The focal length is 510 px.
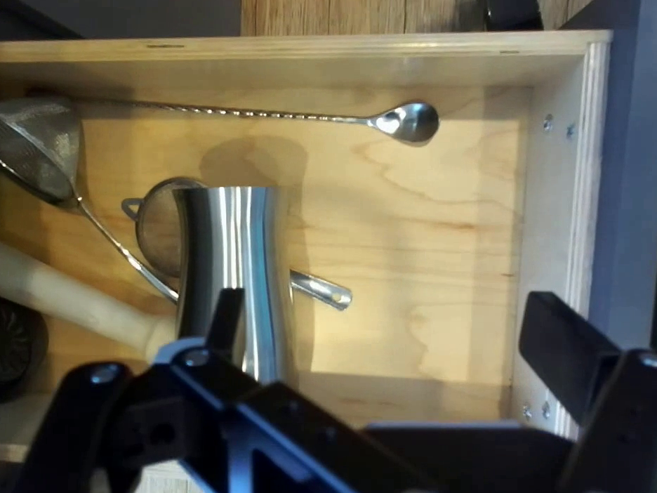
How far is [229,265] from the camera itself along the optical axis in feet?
1.05

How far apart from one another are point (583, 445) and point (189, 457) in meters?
0.08

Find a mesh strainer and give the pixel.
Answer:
(36, 144)

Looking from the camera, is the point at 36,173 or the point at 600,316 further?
the point at 36,173

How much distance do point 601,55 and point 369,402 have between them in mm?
269

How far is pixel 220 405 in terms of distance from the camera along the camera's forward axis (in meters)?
0.09

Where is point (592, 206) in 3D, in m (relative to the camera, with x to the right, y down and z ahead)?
(0.139, -0.021, 0.286)

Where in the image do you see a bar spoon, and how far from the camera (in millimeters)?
(408, 123), 364 millimeters

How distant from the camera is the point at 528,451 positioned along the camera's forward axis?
0.09 m

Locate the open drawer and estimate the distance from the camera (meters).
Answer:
[415, 242], 0.381 meters

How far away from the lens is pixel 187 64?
30.3 cm

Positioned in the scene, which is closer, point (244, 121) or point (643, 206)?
point (643, 206)

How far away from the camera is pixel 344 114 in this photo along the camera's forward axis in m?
0.38

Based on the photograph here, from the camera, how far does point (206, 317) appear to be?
323 millimetres

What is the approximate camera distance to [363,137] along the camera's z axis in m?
0.38

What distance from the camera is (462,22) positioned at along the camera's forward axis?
96.7 centimetres

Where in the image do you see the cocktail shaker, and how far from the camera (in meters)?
(236,249), 0.319 meters

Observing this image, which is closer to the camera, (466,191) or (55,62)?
(55,62)

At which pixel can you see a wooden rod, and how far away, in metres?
(64, 291), 0.368 metres

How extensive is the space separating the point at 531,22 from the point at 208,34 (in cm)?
49.4

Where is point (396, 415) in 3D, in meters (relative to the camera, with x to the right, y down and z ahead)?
(0.051, 0.128, 0.394)

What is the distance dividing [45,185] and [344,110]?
0.24m
